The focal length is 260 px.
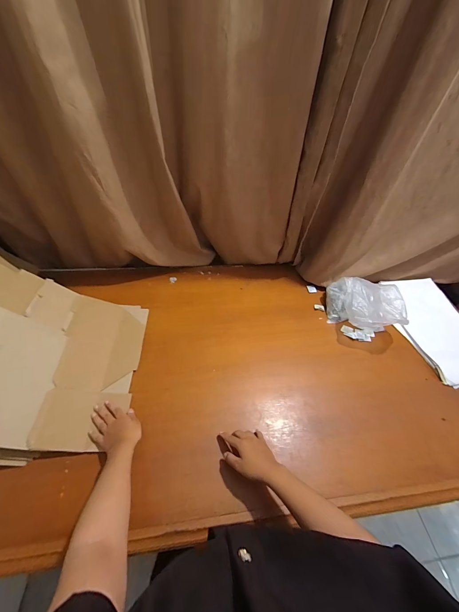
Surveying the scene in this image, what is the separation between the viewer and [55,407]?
58.7 cm

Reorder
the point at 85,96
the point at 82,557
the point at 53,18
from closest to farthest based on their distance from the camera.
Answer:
the point at 82,557 < the point at 53,18 < the point at 85,96

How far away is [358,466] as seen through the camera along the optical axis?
580mm

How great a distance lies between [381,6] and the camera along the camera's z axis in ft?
1.424

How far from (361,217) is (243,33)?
0.489 metres

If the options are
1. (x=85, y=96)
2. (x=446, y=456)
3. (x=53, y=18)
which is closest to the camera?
(x=53, y=18)

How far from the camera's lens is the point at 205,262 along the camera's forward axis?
3.209 ft

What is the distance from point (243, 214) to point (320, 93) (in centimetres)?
33.1

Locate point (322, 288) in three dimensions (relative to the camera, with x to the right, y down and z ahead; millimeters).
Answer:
(329, -63, 919)

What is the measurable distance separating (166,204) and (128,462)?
633 mm

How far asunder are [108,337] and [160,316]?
6.31 inches

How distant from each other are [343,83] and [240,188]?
12.05 inches

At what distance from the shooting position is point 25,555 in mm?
478

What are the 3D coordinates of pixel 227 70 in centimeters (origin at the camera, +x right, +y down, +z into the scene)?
(-0.5, -44.9, 49.8)

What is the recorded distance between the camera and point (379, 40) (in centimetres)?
49.9

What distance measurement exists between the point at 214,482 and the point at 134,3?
0.886m

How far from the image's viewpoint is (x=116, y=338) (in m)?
0.735

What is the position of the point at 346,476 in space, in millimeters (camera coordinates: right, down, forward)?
(255, 372, 571)

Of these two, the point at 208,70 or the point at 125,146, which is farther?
the point at 125,146

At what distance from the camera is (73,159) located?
572 mm

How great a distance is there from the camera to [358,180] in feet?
2.241

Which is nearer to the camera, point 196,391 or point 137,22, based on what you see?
point 137,22

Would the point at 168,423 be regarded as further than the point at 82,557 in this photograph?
Yes
